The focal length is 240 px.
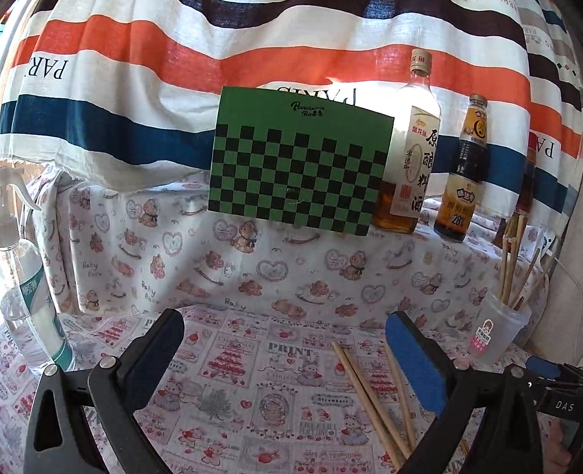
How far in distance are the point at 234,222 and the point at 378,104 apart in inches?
9.96

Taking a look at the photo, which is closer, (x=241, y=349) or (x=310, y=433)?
(x=310, y=433)

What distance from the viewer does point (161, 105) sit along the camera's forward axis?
24.1 cm

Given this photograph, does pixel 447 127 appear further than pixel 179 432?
Yes

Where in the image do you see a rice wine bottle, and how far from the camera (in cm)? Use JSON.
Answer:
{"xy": [409, 149], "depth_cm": 24.9}

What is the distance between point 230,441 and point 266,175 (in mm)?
249

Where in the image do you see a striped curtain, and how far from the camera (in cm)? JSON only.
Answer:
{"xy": [167, 59], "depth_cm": 22.2}

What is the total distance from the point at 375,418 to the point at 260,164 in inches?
11.03

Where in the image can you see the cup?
(499, 329)

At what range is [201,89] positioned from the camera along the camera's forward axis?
262 mm

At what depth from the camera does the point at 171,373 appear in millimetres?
193

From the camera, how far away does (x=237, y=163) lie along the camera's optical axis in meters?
0.226

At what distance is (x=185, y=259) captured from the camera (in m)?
0.278

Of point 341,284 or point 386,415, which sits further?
point 341,284

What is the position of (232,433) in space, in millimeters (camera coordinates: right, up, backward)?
(-49, -168, -149)

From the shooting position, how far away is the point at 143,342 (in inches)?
2.84

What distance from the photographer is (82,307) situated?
10.90 inches

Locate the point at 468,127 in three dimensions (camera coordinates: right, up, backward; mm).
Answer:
(277, 171, -269)

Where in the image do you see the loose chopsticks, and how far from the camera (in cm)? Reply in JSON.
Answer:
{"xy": [366, 391], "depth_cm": 21.2}

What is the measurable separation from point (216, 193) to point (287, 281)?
0.132 m

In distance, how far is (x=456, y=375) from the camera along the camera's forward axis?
0.185 feet

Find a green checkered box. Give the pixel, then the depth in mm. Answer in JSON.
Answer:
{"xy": [300, 165], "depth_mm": 226}

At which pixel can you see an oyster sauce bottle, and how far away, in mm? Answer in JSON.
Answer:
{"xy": [465, 169], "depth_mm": 283}
